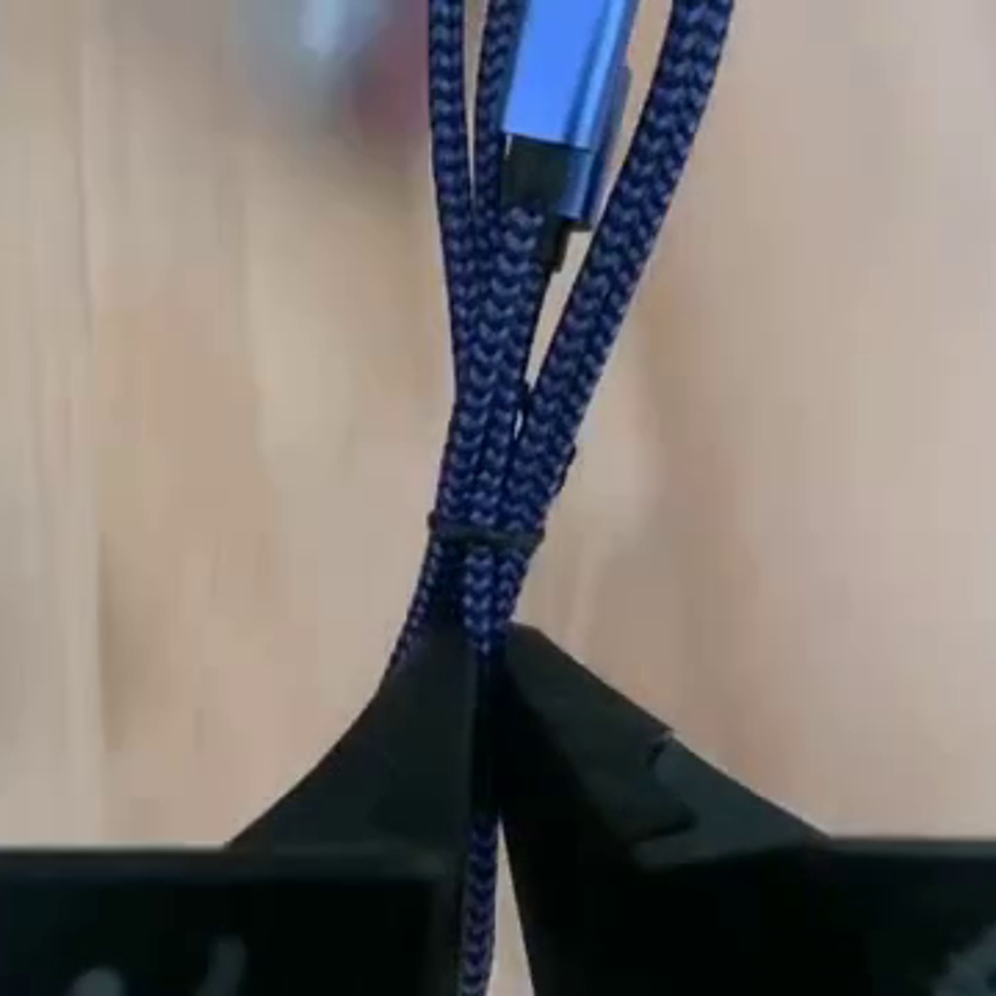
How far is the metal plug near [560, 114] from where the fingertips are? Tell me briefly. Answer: 0.061 meters in a straight line.
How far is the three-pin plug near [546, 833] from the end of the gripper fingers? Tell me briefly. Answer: There isn't a three-pin plug in this view.
